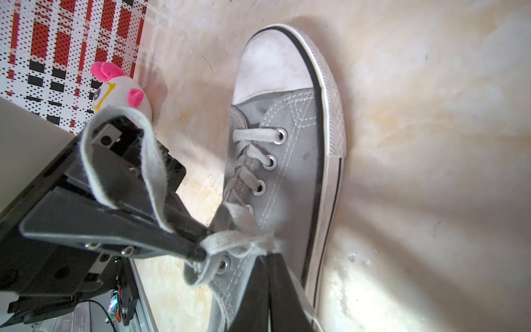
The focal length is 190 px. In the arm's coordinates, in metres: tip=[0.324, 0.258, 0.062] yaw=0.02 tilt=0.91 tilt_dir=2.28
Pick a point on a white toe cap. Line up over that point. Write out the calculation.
White toe cap: pixel (273, 70)
Going straight down, the gripper lands at: (314, 249)
Offset right in the picture ≈ -0.001 m
Offset up in the picture ≈ 0.109 m
Picture right, in the arm's axes = (cos(yaw), sin(yaw)) = (cos(0.02), sin(0.02)) = (1.000, 0.020)
Picture up, in the arm's axes = (-sin(yaw), cos(yaw)) = (-0.020, 1.000)
Move = offset right × picture right + offset up × picture up = -0.001 × (1.000, 0.020) + 0.109 × (-0.020, 1.000) = (-0.003, 0.109) m
Goal = tip + move = (0.324, 0.258) + (-0.003, 0.109) = (0.321, 0.367) m
Length of the move = √((-0.003)² + 0.109²) = 0.109 m
Already lined up (within 0.02 m)? 0.109 ≥ 0.02, so no
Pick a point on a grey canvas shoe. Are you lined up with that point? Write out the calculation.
Grey canvas shoe: pixel (286, 142)
Going straight down, the gripper lands at: (314, 249)
Offset right in the picture ≈ 0.004 m
Offset up in the picture ≈ 0.065 m
Picture right, in the arm's axes = (cos(yaw), sin(yaw)) = (cos(0.02), sin(0.02)) = (1.000, 0.020)
Picture up, in the arm's axes = (-sin(yaw), cos(yaw)) = (-0.020, 1.000)
Move = offset right × picture right + offset up × picture up = 0.004 × (1.000, 0.020) + 0.065 × (-0.020, 1.000) = (0.003, 0.065) m
Goal = tip + move = (0.324, 0.258) + (0.003, 0.065) = (0.327, 0.323) m
Length of the move = √(0.003² + 0.065²) = 0.065 m
Lined up (within 0.02 m)? 0.065 ≥ 0.02, so no
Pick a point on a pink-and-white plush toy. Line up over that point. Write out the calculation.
Pink-and-white plush toy: pixel (119, 91)
Going straight down, the gripper lands at: (314, 249)
Offset right in the picture ≈ -0.319 m
Offset up in the picture ≈ 0.202 m
Picture right, in the arm's axes = (cos(yaw), sin(yaw)) = (cos(0.02), sin(0.02)) = (1.000, 0.020)
Picture up, in the arm's axes = (-sin(yaw), cos(yaw)) = (-0.020, 1.000)
Move = offset right × picture right + offset up × picture up = -0.319 × (1.000, 0.020) + 0.202 × (-0.020, 1.000) = (-0.323, 0.196) m
Goal = tip + move = (0.324, 0.258) + (-0.323, 0.196) = (0.001, 0.454) m
Length of the move = √((-0.323)² + 0.196²) = 0.378 m
Already lined up (within 0.02 m)? 0.378 ≥ 0.02, so no
